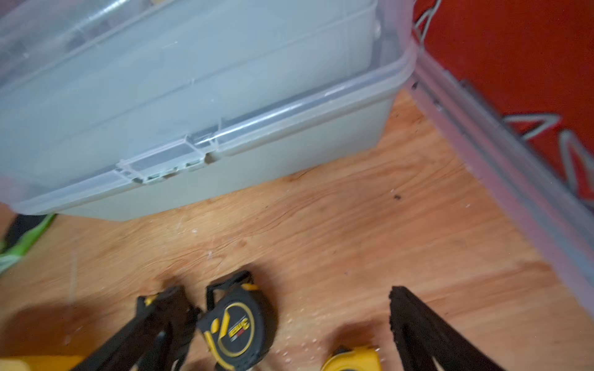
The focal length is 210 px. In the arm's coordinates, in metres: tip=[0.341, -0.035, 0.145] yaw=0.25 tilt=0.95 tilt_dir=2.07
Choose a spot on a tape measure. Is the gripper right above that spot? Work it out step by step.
Tape measure: at (238, 323)
Spot straight below the gripper: (334, 293)
Offset right in the picture: about -0.086 m
Offset up in the picture: about -0.025 m
Picture right, in the arm's axes = (cos(yaw), sin(yaw)) = (cos(0.25), sin(0.25)) = (0.969, 0.247)
Picture up, in the arm's axes = (-sin(yaw), cos(yaw)) = (-0.247, 0.969)
Move = offset right * picture right + offset up * picture up = -0.086 * (0.969, 0.247) + (-0.025) * (-0.247, 0.969) = (-0.077, -0.045) m
Goal = tip + move = (0.341, -0.035) + (-0.077, -0.045) = (0.264, -0.080) m
Length of the move = sqrt((-0.077)^2 + (-0.045)^2) = 0.089 m
Lined up (within 0.02 m)? 0.089 >= 0.02, so no
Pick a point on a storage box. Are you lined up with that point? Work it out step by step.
Storage box: at (242, 91)
Spot straight below the gripper: (334, 293)
Offset right in the picture: about -0.044 m
Offset up in the picture: about 0.136 m
Picture right, in the arm's axes = (cos(yaw), sin(yaw)) = (cos(0.25), sin(0.25)) = (0.969, 0.247)
Picture up, in the arm's axes = (-sin(yaw), cos(yaw)) = (-0.247, 0.969)
Move = offset right * picture right + offset up * picture up = -0.044 * (0.969, 0.247) + 0.136 * (-0.247, 0.969) = (-0.076, 0.121) m
Goal = tip + move = (0.341, -0.035) + (-0.076, 0.121) = (0.265, 0.086) m
Length of the move = sqrt((-0.076)^2 + 0.121^2) = 0.143 m
Lined up (within 0.02 m)? 0.143 >= 0.02, so no
